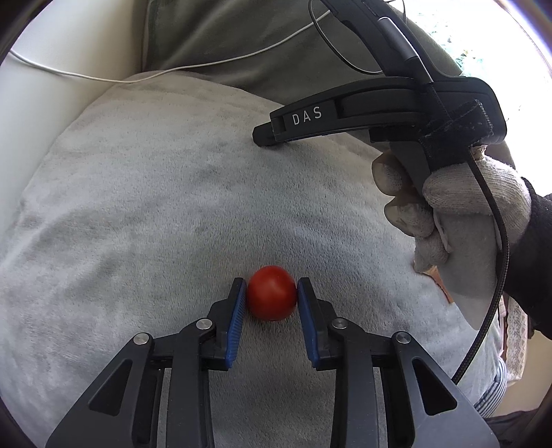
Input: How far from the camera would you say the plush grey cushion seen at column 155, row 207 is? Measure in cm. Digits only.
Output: 12.7
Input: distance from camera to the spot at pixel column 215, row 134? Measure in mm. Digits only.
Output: 169
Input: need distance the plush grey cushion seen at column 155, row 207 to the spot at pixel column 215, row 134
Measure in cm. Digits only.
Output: 8.5
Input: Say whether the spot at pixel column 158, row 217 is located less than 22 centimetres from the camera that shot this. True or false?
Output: true
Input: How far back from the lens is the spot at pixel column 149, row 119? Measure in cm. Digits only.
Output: 15.3
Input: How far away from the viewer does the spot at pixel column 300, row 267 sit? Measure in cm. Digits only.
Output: 14.6
